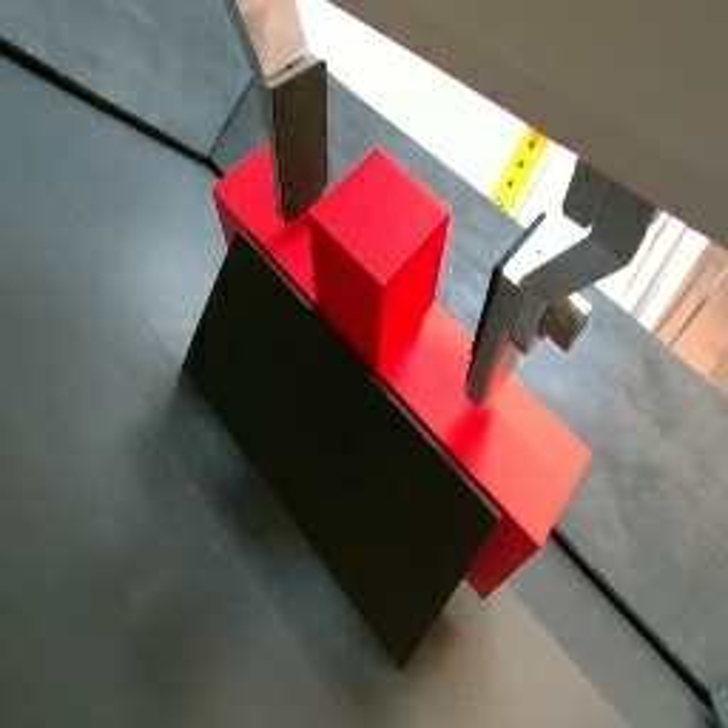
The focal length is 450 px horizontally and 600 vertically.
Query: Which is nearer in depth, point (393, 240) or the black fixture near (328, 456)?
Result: Point (393, 240) is closer to the camera.
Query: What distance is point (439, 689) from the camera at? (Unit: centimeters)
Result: 14.1 cm from the camera.
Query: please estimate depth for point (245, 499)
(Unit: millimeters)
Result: Looks like 148 mm.
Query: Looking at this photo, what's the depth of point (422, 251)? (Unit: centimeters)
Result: Approximately 12.7 cm.
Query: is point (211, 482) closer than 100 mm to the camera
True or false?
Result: False
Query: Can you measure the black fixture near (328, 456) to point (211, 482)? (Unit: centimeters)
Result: Around 3.8 cm, point to point.
